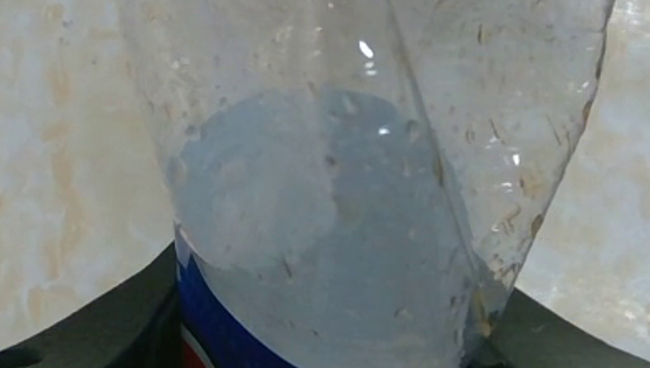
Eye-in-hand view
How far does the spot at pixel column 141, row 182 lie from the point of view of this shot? roughly 0.263 meters
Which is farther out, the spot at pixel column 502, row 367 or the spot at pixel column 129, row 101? the spot at pixel column 129, row 101
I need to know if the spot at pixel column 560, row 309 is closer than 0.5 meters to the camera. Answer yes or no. yes
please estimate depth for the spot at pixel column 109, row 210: roughly 0.264 meters
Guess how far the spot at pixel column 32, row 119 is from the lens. roughly 0.271 meters
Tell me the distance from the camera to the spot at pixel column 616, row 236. roughly 0.238 meters
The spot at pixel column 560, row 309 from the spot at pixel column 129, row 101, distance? roughly 0.170 meters
